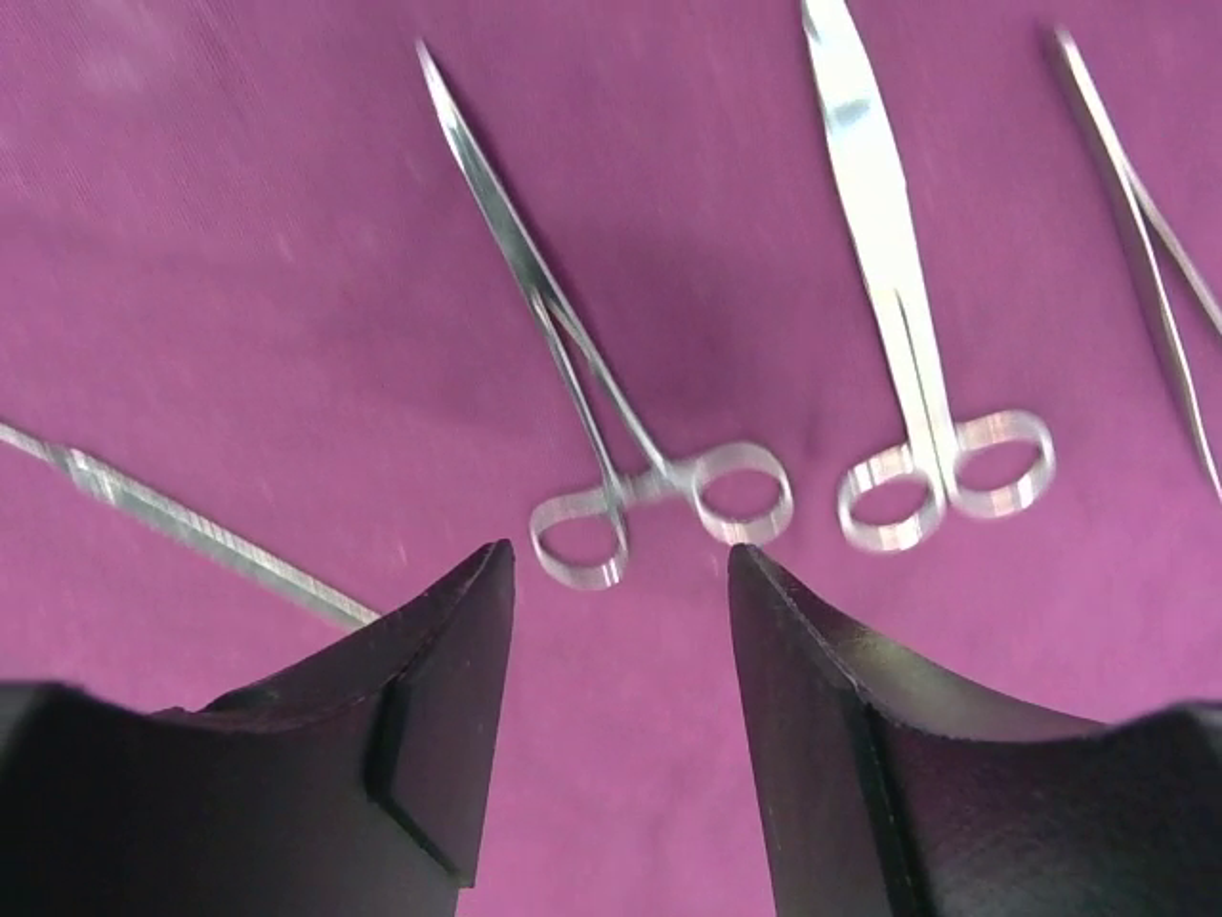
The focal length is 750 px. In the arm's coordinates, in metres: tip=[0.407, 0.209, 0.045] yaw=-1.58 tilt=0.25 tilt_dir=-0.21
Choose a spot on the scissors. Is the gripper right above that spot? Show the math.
Scissors: pixel (684, 478)
Going straight down, the gripper lands at: (613, 467)
Error right in the image: about 0.017 m
Error up in the image: about -0.004 m
Image right, in the arm's axes = (cos(yaw), sin(yaw)) = (cos(-1.58), sin(-1.58)) = (-0.009, -1.000)
Image up, in the arm's axes = (-sin(yaw), cos(yaw)) = (1.000, -0.009)
Move = error right * image right + error up * image up = 0.017 * (-0.009, -1.000) + (-0.004) * (1.000, -0.009) = (-0.004, -0.017) m
Goal = tip + move = (0.407, 0.209) + (-0.004, -0.017) = (0.403, 0.192) m
Distance to move = sqrt((-0.004)^2 + (-0.017)^2) = 0.017 m
Lined up (within 0.02 m)? 0.017 < 0.02, so yes
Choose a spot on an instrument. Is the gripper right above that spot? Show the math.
Instrument: pixel (1135, 209)
Going straight down, the gripper lands at: (613, 467)
Error right in the image: about 0.097 m
Error up in the image: about 0.061 m
Image right, in the arm's axes = (cos(yaw), sin(yaw)) = (cos(-1.58), sin(-1.58)) = (-0.009, -1.000)
Image up, in the arm's axes = (-sin(yaw), cos(yaw)) = (1.000, -0.009)
Move = error right * image right + error up * image up = 0.097 * (-0.009, -1.000) + 0.061 * (1.000, -0.009) = (0.060, -0.098) m
Goal = tip + move = (0.407, 0.209) + (0.060, -0.098) = (0.467, 0.111) m
Distance to move = sqrt(0.060^2 + (-0.098)^2) = 0.115 m
Lined up (within 0.02 m)? 0.115 >= 0.02, so no
